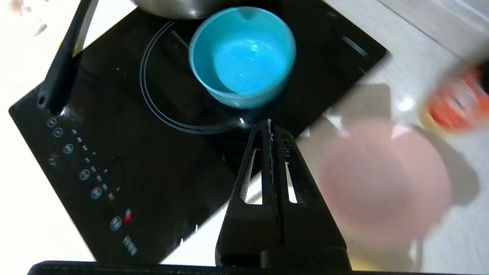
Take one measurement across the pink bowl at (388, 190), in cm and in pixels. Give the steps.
Physical size ≈ 13.4 cm
Opposite edges: (353, 125), (415, 238)
Size in pixels = √((415 − 353)² + (238 − 125)²) = 129 px
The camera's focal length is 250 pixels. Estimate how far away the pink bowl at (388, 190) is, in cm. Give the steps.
Distance = focal length × physical size ÷ size in pixels = 250 × 13.4 ÷ 129 = 26.0 cm
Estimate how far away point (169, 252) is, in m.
0.281
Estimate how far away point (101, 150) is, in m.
0.318
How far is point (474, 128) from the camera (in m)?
0.253
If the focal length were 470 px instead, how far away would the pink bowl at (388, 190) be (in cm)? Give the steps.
Distance = focal length × physical size ÷ size in pixels = 470 × 13.4 ÷ 129 = 48.8 cm
